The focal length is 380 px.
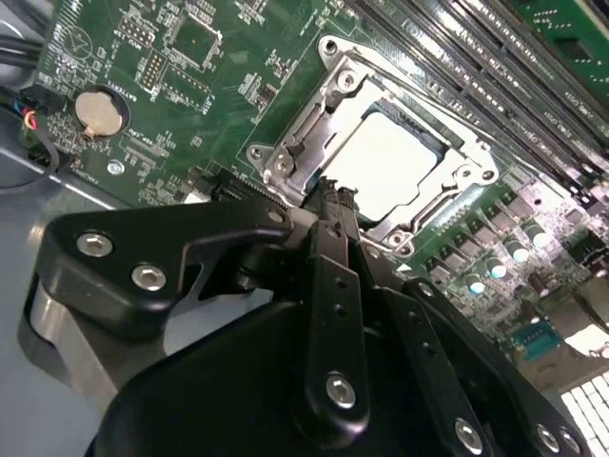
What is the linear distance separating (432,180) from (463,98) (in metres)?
0.04

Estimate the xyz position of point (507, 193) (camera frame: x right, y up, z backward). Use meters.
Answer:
(0.100, 0.016, -0.182)

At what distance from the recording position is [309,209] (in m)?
0.15

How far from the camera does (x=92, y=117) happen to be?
163 mm

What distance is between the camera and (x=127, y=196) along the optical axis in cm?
19.1

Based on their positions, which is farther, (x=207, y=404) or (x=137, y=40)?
(x=137, y=40)

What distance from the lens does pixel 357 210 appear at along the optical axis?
0.599 ft

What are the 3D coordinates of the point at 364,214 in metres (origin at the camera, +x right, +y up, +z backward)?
(0.030, 0.006, -0.184)

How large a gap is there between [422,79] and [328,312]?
0.378 feet

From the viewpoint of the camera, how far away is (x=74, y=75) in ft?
0.52

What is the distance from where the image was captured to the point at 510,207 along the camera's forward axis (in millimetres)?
180

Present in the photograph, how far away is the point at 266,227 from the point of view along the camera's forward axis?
104 mm

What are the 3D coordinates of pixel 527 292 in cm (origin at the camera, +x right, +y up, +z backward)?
(13.1, -3.8, -21.7)

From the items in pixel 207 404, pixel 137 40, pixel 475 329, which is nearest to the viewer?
pixel 207 404

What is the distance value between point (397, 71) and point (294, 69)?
0.137 feet

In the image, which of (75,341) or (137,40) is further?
(137,40)

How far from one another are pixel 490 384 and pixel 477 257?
0.415ft

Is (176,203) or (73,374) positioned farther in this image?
(176,203)

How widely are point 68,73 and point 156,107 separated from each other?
3.8cm

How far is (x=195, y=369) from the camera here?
0.204 feet

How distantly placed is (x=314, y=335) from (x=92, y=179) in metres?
0.16

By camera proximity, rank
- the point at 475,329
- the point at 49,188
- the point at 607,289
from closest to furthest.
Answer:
the point at 475,329 → the point at 49,188 → the point at 607,289

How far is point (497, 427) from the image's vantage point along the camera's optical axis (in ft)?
0.27
